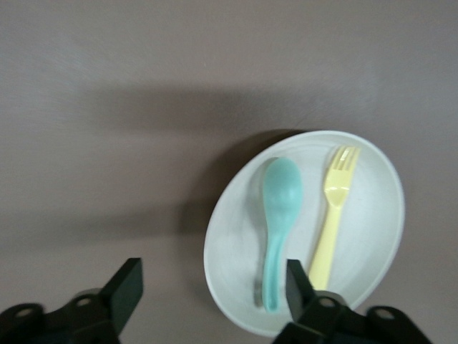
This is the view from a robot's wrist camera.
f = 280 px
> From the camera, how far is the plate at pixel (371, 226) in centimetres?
The depth is 28 cm.
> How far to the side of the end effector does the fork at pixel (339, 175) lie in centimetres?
11 cm right or so.
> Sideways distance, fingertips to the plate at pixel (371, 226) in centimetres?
15 cm right, approximately.
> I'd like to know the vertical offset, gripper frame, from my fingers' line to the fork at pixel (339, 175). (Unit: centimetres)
I'd say 5 cm up.
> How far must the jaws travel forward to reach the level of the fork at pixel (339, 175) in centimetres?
9 cm or so.
